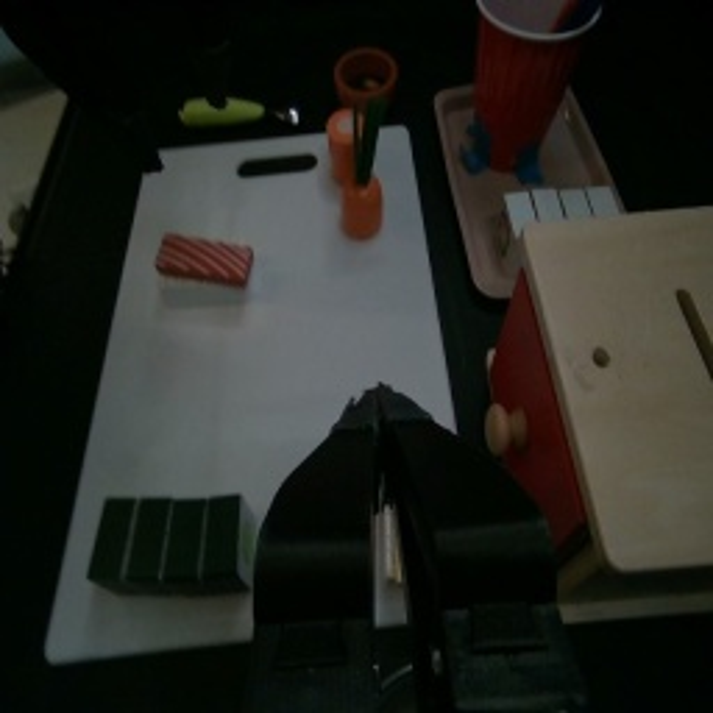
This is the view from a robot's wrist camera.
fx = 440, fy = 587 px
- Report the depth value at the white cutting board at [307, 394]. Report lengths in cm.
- Roughly 33.3cm from the viewpoint.
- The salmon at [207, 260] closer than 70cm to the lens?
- yes
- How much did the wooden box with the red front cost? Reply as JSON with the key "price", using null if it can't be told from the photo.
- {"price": null}
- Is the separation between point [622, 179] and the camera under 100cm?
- yes
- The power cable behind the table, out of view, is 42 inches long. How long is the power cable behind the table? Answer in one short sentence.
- The power cable is 42 inches long.
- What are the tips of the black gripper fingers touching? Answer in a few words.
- Each other
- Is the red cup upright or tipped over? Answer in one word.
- Upright
